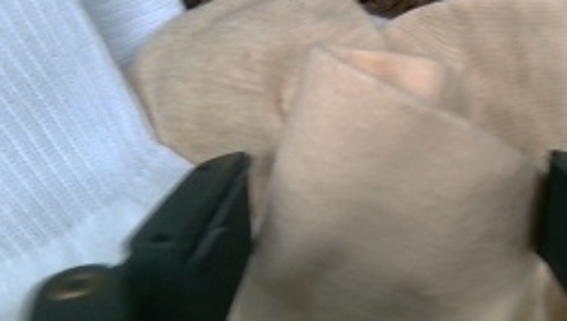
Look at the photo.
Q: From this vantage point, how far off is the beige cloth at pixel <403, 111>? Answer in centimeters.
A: 9.3 centimeters
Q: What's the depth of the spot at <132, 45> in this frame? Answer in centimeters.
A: 13.0 centimeters
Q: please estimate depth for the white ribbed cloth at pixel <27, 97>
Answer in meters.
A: 0.118 meters
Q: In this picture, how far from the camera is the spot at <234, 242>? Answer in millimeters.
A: 82 millimeters
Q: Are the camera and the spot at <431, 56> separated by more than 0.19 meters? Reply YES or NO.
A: NO
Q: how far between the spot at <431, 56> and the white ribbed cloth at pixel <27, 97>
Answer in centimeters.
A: 9.7 centimeters
